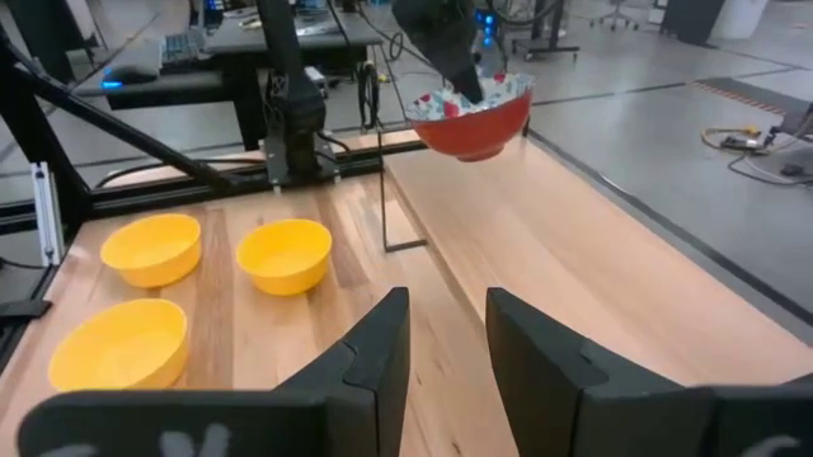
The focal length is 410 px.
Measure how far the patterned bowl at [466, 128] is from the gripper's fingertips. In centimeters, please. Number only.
25.5

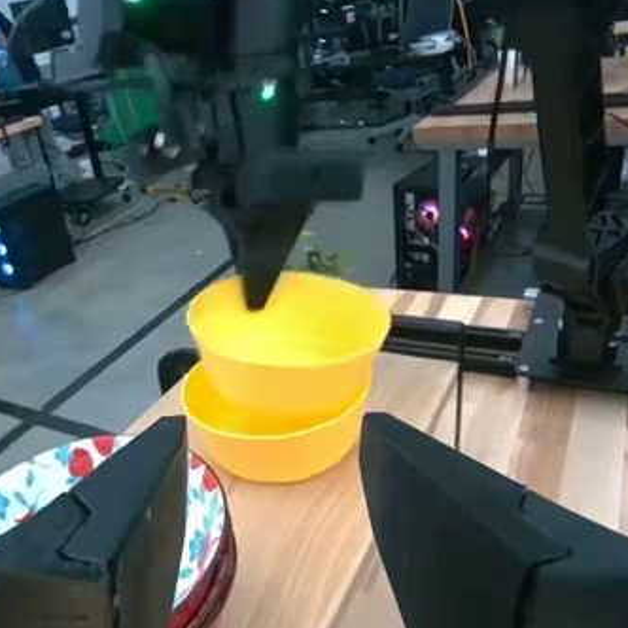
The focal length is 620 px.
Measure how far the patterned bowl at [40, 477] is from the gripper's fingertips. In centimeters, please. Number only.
21.1

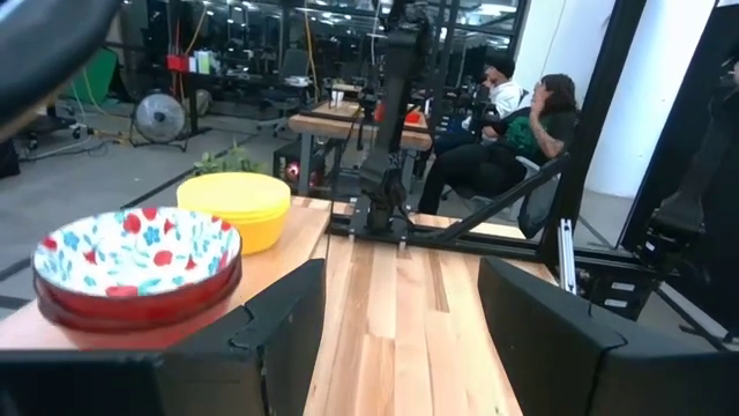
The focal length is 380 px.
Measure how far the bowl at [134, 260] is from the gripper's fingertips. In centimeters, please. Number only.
26.3

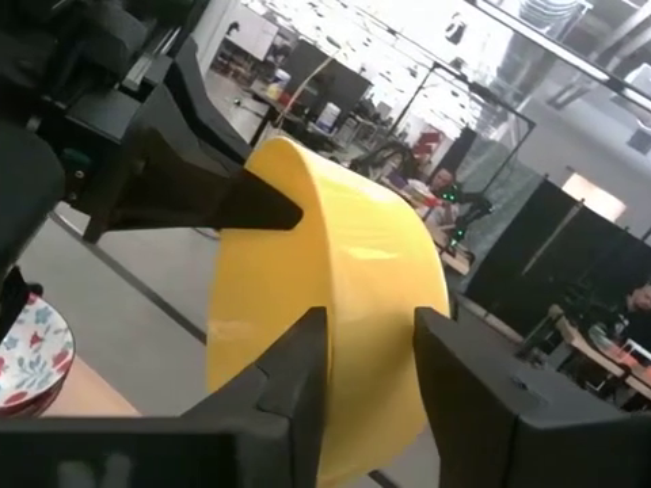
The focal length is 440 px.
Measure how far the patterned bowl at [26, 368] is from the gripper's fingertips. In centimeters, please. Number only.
32.5

